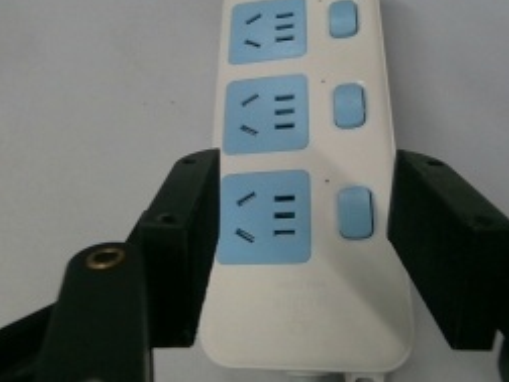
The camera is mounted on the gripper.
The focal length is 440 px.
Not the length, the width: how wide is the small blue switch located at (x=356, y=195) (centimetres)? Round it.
about 1cm
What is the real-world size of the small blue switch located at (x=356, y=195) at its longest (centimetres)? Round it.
about 2cm
